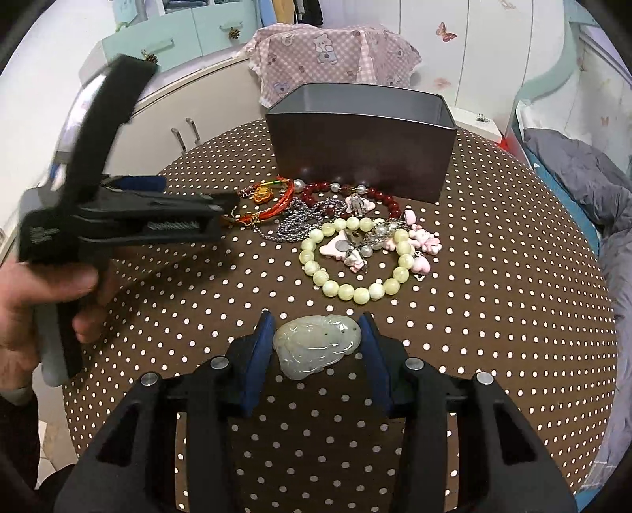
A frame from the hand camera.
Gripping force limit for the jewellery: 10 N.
> How far is the pale green jade pendant at (316, 344) located from the spot at (139, 323)?
The straight-line distance between the pale green jade pendant at (316, 344) and the spot at (139, 323) is 13.1 centimetres.
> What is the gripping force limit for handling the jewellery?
10 N
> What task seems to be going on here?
A hand-held gripper is picking up pieces of jewellery from a table, perhaps to put them in a box.
> How far into the scene is the spot at (407, 100), counting from the camera?
Measured from the camera, the spot at (407, 100) is 19.1 centimetres away.
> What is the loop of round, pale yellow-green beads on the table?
A bead bracelet
> How far is the spot at (363, 138) from where the picture was taken?
The range from the camera to the spot at (363, 138) is 15.5 centimetres.
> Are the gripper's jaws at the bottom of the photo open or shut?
Slightly open, around the pale stone
